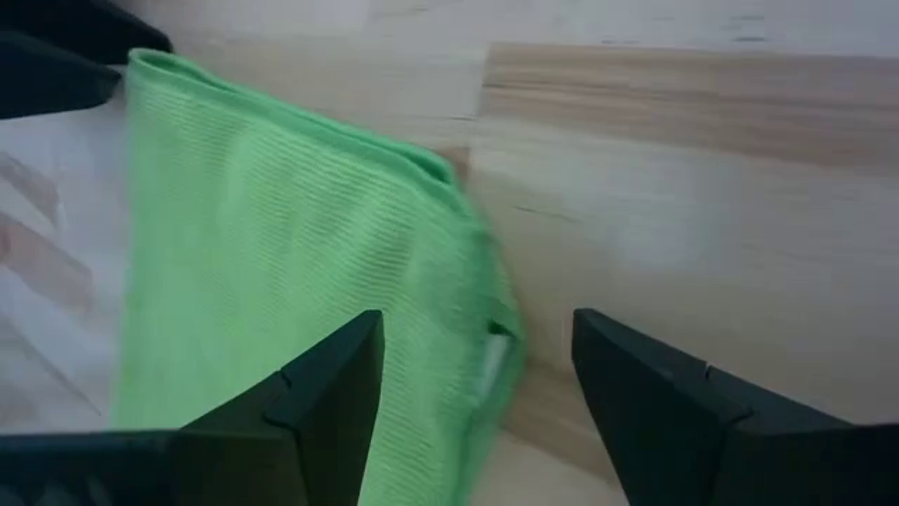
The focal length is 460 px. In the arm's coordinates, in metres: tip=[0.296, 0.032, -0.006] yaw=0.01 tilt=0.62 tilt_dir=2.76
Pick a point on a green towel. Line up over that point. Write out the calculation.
Green towel: pixel (306, 224)
Where the gripper would land: (500, 325)
Gap right in the image ≈ -0.066 m
Gap up in the image ≈ 0.023 m
Image right, in the arm's axes = (cos(yaw), sin(yaw)) = (cos(0.01), sin(0.01)) = (1.000, 0.010)
Image up, in the arm's axes = (-sin(yaw), cos(yaw)) = (-0.010, 1.000)
Move = gap right × image right + gap up × image up = -0.066 × (1.000, 0.010) + 0.023 × (-0.010, 1.000) = (-0.066, 0.022) m
Goal = tip + move = (0.296, 0.032) + (-0.066, 0.022) = (0.230, 0.054) m
Length of the move = √((-0.066)² + 0.022²) = 0.070 m
Lined up before the move (within 0.02 m)? 0.070 ≥ 0.02, so no
